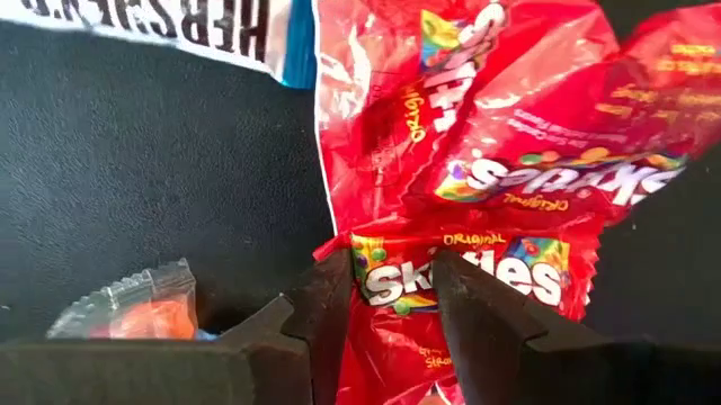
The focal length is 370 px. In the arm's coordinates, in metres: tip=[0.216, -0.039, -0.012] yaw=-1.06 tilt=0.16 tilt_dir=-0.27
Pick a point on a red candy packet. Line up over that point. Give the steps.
Red candy packet: at (513, 275)
Going straight down, the gripper lands at: (396, 268)
Gap right in the image: about 0.031 m
Gap up in the image: about 0.001 m
Image right, in the arm's axes = (cos(yaw), sin(yaw)) = (cos(-1.06), sin(-1.06)) = (0.489, -0.872)
Image up, in the arm's axes = (-sin(yaw), cos(yaw)) = (0.872, 0.489)
Move = gap right * image right + gap up * image up = 0.031 * (0.489, -0.872) + 0.001 * (0.872, 0.489) = (0.016, -0.027) m
New position = tip + move = (0.216, -0.039) + (0.016, -0.027) = (0.232, -0.066) m
Distance to move = sqrt(0.016^2 + (-0.027)^2) = 0.031 m
Lined up already (within 0.02 m)? 0.031 >= 0.02, so no
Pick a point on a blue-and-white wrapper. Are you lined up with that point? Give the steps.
Blue-and-white wrapper: at (169, 27)
Going straight down, the gripper lands at: (396, 268)
Gap right in the image: about -0.053 m
Gap up in the image: about 0.064 m
Image right, in the arm's axes = (cos(yaw), sin(yaw)) = (cos(-1.06), sin(-1.06)) = (0.489, -0.872)
Image up, in the arm's axes = (-sin(yaw), cos(yaw)) = (0.872, 0.489)
Move = gap right * image right + gap up * image up = -0.053 * (0.489, -0.872) + 0.064 * (0.872, 0.489) = (0.030, 0.078) m
New position = tip + move = (0.216, -0.039) + (0.030, 0.078) = (0.246, 0.039) m
Distance to move = sqrt(0.030^2 + 0.078^2) = 0.084 m
Lined up (within 0.02 m)? 0.084 >= 0.02, so no
